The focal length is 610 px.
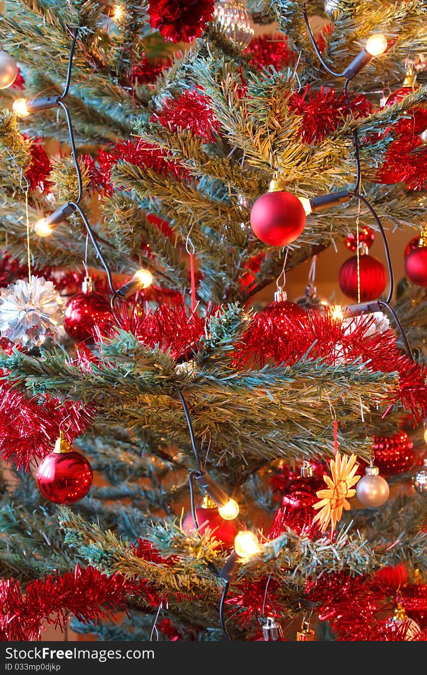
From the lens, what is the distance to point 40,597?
56cm

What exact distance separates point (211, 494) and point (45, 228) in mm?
339

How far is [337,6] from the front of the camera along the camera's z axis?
57cm

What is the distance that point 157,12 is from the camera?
54 centimetres

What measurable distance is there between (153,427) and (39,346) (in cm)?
14

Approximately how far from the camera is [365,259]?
869 mm

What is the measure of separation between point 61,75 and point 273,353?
441 mm

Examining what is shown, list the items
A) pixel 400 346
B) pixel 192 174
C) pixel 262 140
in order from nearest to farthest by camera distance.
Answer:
pixel 262 140, pixel 192 174, pixel 400 346

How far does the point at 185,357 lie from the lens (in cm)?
50

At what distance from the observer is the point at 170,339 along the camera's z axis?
0.51m

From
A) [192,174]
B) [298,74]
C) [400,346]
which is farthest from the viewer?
[400,346]

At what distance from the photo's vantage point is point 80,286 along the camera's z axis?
1.01 m

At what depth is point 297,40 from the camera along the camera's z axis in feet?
2.09

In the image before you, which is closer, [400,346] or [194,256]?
[194,256]

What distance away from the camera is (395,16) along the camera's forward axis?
21.0 inches

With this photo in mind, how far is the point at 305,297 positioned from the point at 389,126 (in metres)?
0.42

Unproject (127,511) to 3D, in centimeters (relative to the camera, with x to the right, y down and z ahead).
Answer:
(-13, 27, 93)

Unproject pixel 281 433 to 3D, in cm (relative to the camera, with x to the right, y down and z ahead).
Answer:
(7, 10, 62)

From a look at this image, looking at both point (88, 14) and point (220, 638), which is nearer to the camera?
point (88, 14)

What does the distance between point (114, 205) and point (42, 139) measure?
452 mm

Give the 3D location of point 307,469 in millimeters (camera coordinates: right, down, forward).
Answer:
(105, 147, 677)

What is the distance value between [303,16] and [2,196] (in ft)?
1.26

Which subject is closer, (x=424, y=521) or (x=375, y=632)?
(x=375, y=632)
